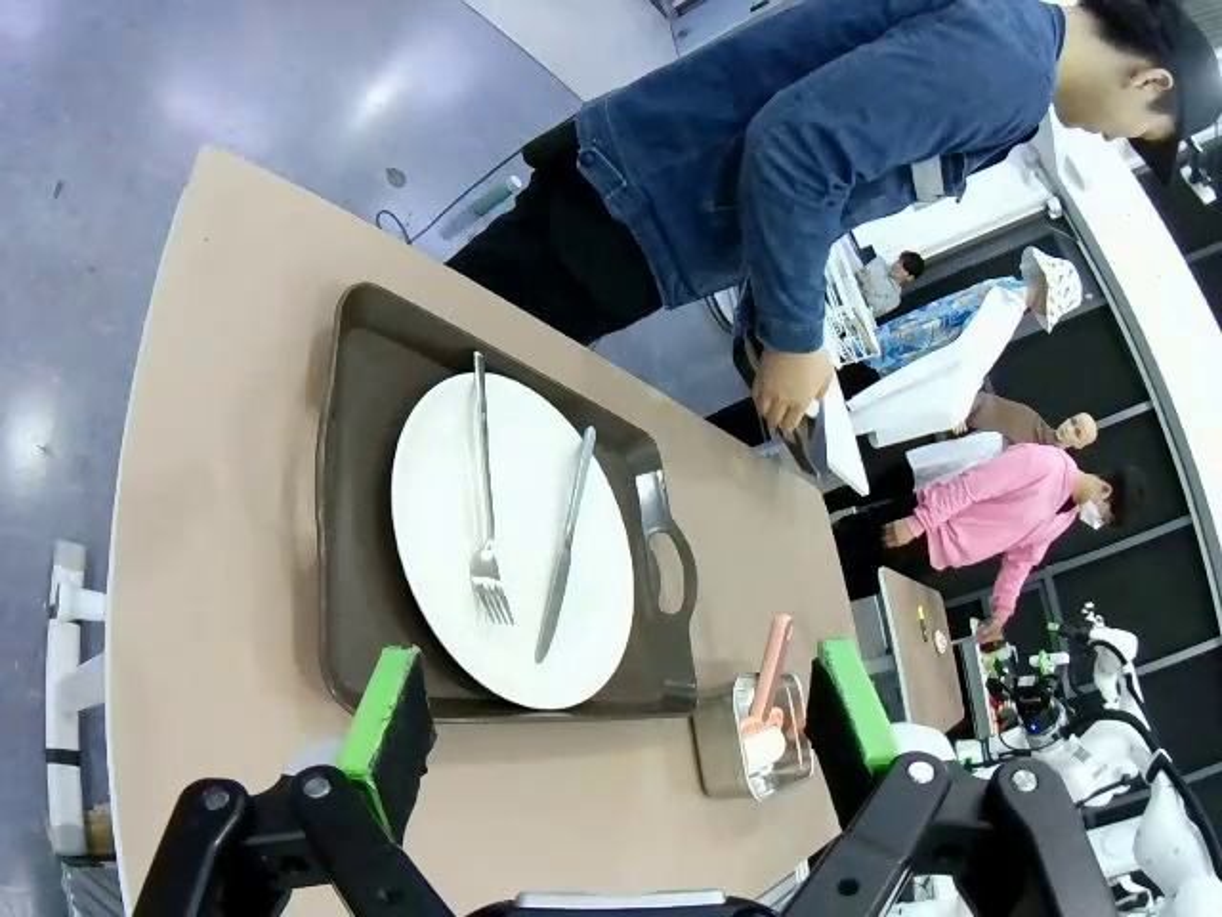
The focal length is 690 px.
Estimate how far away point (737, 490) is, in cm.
91.8
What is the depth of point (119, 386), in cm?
114.2
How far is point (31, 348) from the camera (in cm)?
99.3
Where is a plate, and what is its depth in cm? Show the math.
Pixel: (522, 514)
Endpoints: (446, 379), (576, 703)
Size in the image = sqrt((576 - 446)**2 + (703 - 379)**2) = 349 px
True size ~ 25.1 cm
Distance = focal length * true size / size in the image = 690 * 25.1 / 349 = 49.6 cm
